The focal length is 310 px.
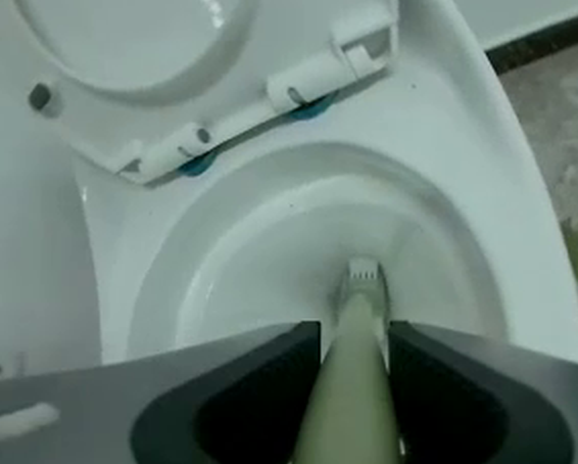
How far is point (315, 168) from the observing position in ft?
0.932

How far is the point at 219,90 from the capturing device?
24.3 centimetres

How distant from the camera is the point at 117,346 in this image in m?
0.285

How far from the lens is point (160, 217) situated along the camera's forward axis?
1.068 feet

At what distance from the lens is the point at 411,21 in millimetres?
174

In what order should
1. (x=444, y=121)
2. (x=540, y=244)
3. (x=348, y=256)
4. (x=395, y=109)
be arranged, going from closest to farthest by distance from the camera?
(x=540, y=244) < (x=444, y=121) < (x=395, y=109) < (x=348, y=256)

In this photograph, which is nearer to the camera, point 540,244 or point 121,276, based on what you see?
point 540,244

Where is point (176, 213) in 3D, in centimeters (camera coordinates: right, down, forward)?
(-11.3, -1.6, 31.3)

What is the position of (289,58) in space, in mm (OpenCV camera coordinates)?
(-4, -131, 212)

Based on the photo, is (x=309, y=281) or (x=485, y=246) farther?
(x=309, y=281)

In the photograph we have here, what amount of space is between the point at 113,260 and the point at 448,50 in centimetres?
36.6

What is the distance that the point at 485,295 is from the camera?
0.185 metres

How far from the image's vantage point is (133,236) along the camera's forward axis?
0.334 m

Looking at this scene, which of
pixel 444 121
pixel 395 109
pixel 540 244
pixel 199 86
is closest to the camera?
pixel 540 244

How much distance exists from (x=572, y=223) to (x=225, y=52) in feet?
1.923

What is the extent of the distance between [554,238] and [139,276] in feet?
1.108

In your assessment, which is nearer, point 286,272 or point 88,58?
point 88,58

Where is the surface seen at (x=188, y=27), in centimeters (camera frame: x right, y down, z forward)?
(-8.5, -15.3, 20.8)

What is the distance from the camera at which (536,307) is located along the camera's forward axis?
125 mm

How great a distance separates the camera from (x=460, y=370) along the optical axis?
0.069m

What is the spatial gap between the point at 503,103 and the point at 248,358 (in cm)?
18.2

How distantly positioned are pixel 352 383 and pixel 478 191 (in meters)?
0.125

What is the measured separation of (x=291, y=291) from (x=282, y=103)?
197mm
